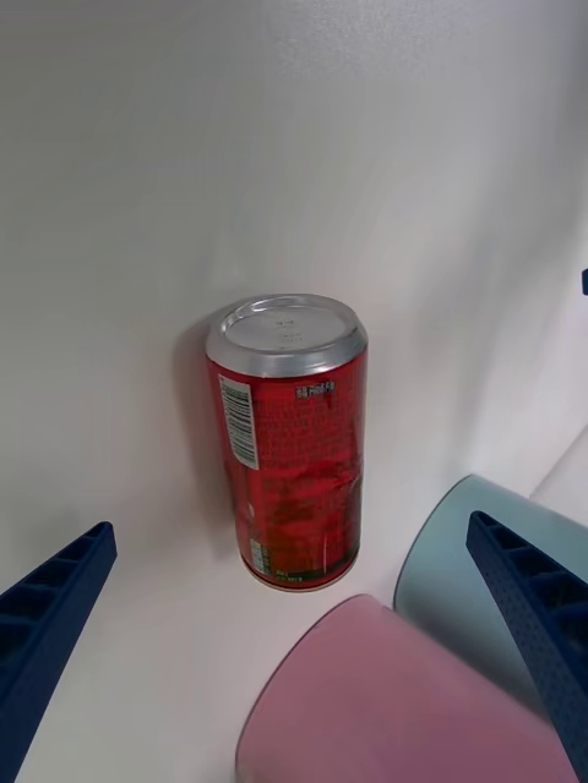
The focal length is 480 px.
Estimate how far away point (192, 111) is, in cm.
13.3
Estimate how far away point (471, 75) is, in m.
0.217
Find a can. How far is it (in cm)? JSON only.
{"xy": [288, 395], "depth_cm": 13.7}
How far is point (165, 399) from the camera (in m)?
0.163
